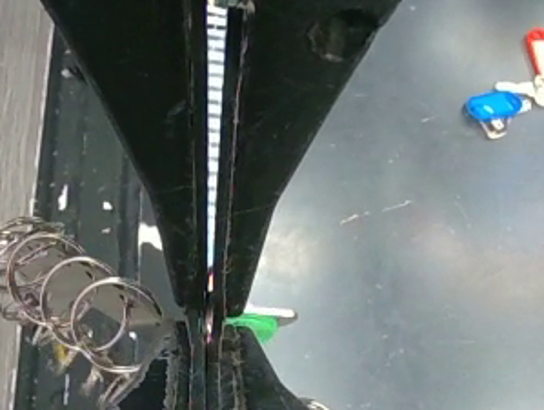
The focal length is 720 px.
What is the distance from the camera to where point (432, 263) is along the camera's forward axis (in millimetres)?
504

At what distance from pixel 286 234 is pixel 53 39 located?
0.210 m

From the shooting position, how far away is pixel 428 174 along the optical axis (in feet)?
1.737

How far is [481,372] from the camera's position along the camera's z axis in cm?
48.2

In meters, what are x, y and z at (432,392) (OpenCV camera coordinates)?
(0.104, 0.123, 0.469)

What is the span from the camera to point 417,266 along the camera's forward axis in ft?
1.641

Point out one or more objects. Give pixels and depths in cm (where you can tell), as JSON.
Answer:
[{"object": "blue tag", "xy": [486, 112], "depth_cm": 54.9}, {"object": "red tag", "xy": [543, 51], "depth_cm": 58.9}, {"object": "green key", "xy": [259, 327]}]

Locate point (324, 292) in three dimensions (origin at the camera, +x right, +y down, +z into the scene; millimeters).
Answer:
(34, 58, 476)

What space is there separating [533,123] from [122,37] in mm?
533

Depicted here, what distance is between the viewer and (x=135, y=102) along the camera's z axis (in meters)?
0.097

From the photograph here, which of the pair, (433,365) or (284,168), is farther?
(433,365)

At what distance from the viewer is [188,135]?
10.4 cm

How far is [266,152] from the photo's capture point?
10.7cm

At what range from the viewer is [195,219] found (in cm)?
12.1

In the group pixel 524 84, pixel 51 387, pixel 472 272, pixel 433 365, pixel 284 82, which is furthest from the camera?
pixel 524 84

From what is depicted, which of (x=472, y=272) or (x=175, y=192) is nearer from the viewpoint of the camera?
(x=175, y=192)

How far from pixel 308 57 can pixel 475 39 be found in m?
0.531
